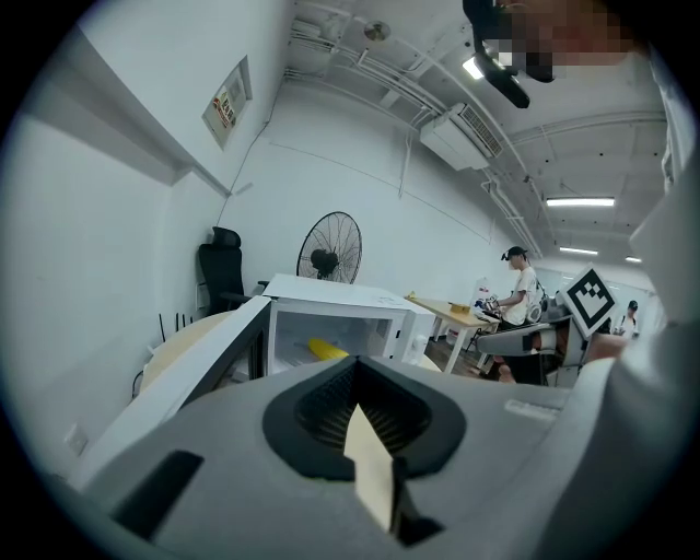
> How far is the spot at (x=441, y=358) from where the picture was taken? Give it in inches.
Depth: 84.2 in.
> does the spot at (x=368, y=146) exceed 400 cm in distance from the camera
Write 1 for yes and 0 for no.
0
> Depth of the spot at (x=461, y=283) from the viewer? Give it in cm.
Its depth is about 271.1 cm.
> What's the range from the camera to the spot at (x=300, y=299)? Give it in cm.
The spot at (x=300, y=299) sits about 32.1 cm away.
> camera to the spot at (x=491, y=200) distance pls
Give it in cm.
About 274.9 cm from the camera.
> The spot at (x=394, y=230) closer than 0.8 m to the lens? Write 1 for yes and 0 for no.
0
